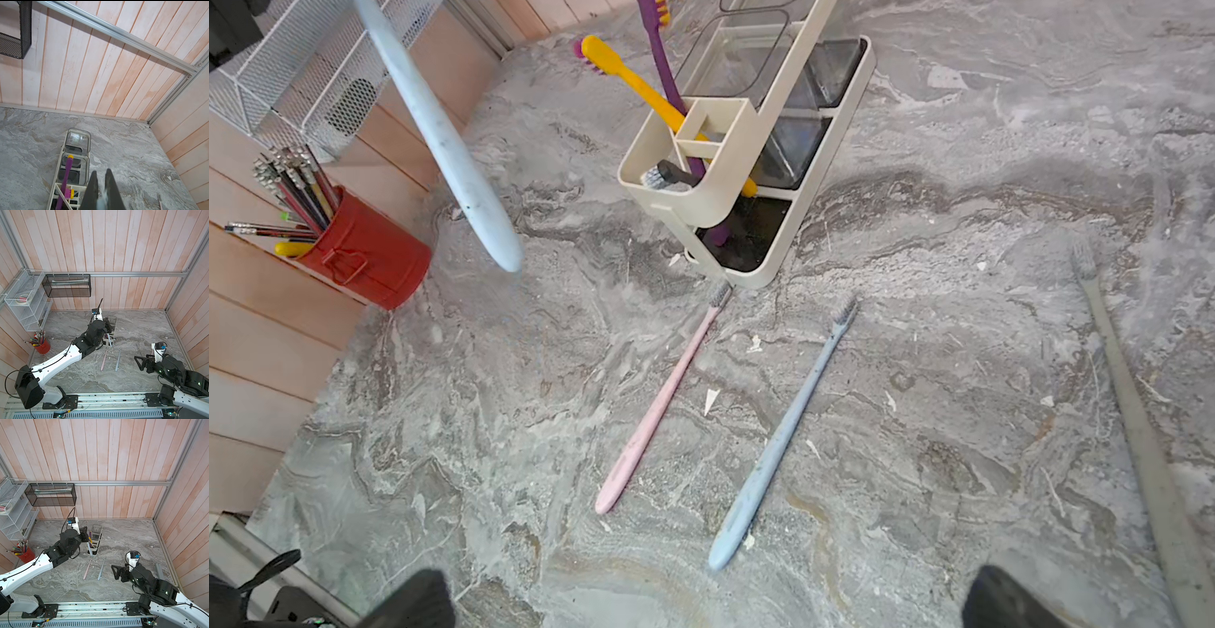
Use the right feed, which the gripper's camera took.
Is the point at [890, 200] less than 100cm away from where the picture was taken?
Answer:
Yes.
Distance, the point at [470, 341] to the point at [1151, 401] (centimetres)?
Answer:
Approximately 56.8cm.
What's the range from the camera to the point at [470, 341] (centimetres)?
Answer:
The depth is 57.4cm.
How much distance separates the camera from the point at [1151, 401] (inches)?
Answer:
Roughly 10.7in.
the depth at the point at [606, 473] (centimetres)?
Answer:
The depth is 41.3cm.
